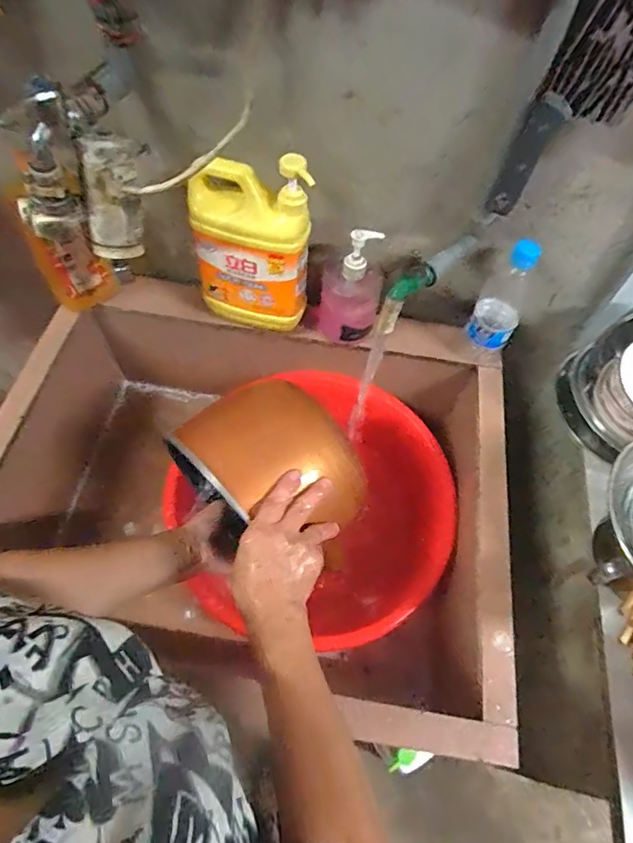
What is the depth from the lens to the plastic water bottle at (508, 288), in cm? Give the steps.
Edges: (530, 239), (481, 348)
True size parallel to the image plane ≈ 16.6 cm
Size in pixels = √((530 - 481)² + (348 - 239)²) = 120 px
Focal length ≈ 490 px
Distance from the camera = focal length × true size / size in pixels = 490 × 16.6 / 120 = 67.8 cm
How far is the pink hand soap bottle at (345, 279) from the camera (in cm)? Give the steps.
Edges: (360, 229), (340, 343)
True size parallel to the image plane ≈ 16.6 cm
Size in pixels = √((360 - 340)² + (343 - 229)²) = 116 px
Distance from the camera = focal length × true size / size in pixels = 490 × 16.6 / 116 = 70.1 cm
